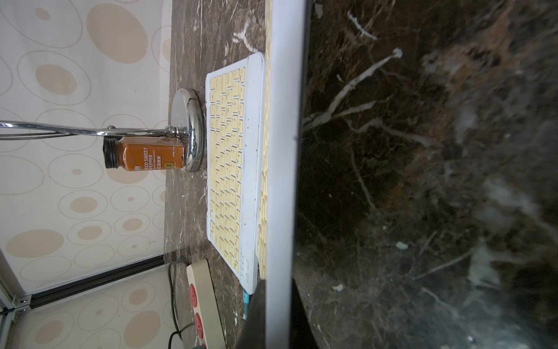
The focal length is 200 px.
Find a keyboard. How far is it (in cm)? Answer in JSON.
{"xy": [235, 85], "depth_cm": 21.7}
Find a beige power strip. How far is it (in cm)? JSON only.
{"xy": [202, 295], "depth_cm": 33.5}
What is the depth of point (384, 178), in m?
0.108
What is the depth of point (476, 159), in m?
0.080
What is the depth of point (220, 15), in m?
0.245
